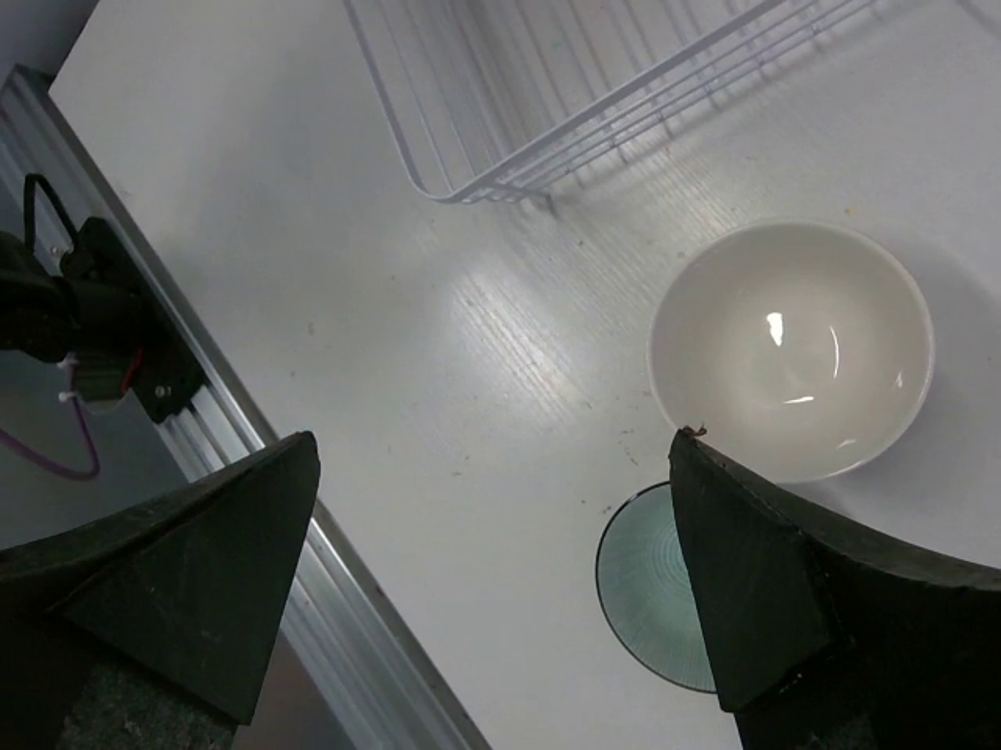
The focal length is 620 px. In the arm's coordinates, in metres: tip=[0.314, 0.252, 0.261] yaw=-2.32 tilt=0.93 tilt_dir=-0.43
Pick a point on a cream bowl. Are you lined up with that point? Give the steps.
Cream bowl: pixel (793, 336)
Where the gripper would land if lowered vertically: (666, 398)
Offset right in the picture ≈ 0.072 m
Offset up in the picture ≈ 0.036 m
Picture right, in the arm's axes = (cos(yaw), sin(yaw)) = (cos(-2.32), sin(-2.32)) = (-0.681, -0.732)
Picture up, in the arm's axes = (-sin(yaw), cos(yaw)) = (0.732, -0.681)
Move = offset right × picture right + offset up × picture up = 0.072 × (-0.681, -0.732) + 0.036 × (0.732, -0.681) = (-0.023, -0.077) m
Goal = tip + move = (0.314, 0.252) + (-0.023, -0.077) = (0.291, 0.175) m
Distance to move = √((-0.023)² + (-0.077)²) = 0.080 m
Lined up (within 0.02 m)? 0.080 ≥ 0.02, so no
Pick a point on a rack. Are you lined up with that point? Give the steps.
Rack: pixel (505, 94)
Where the gripper would land if lowered vertically: (666, 398)
Offset right in the picture ≈ -0.105 m
Offset up in the picture ≈ 0.203 m
Picture right, in the arm's axes = (cos(yaw), sin(yaw)) = (cos(-2.32), sin(-2.32)) = (-0.681, -0.732)
Picture up, in the arm's axes = (-sin(yaw), cos(yaw)) = (0.732, -0.681)
Move = offset right × picture right + offset up × picture up = -0.105 × (-0.681, -0.732) + 0.203 × (0.732, -0.681) = (0.220, -0.061) m
Goal = tip + move = (0.314, 0.252) + (0.220, -0.061) = (0.534, 0.191) m
Distance to move = √(0.220² + (-0.061)²) = 0.228 m
Lined up (within 0.02 m)? 0.228 ≥ 0.02, so no
